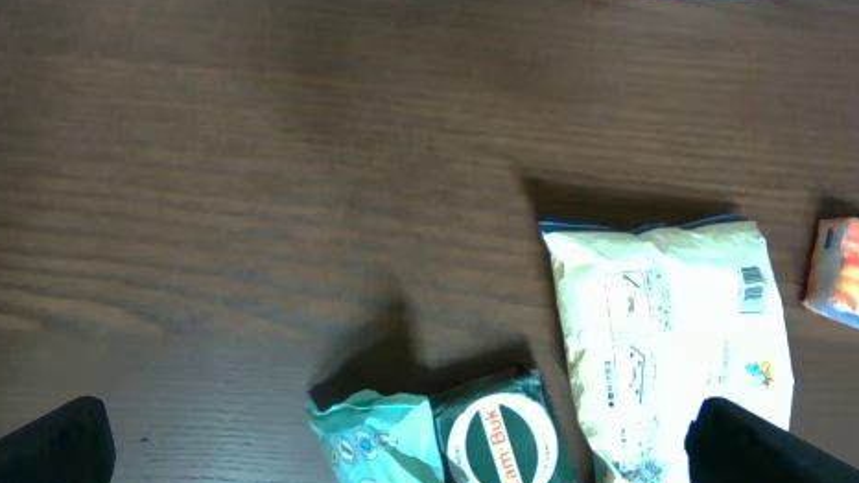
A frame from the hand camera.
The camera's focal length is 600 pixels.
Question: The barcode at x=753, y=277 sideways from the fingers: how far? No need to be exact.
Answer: 18 cm right

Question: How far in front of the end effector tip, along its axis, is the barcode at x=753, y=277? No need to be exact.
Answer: approximately 18 cm

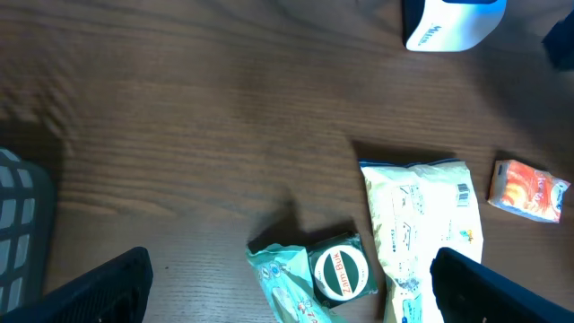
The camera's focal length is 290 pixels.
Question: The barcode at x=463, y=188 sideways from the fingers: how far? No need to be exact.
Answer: 18 cm right

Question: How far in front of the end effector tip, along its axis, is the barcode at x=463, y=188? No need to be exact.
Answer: approximately 18 cm

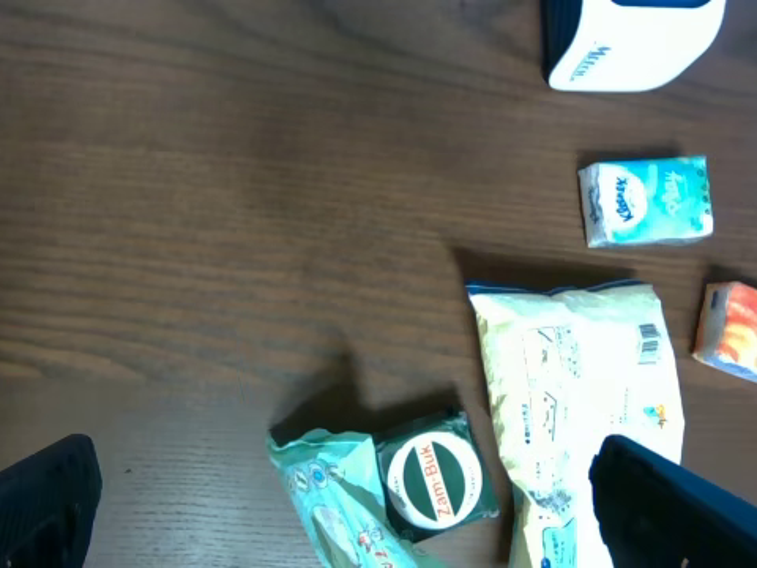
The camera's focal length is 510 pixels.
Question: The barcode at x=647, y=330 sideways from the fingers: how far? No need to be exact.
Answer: 18 cm right

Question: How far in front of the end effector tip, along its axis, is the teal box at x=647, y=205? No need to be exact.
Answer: approximately 24 cm

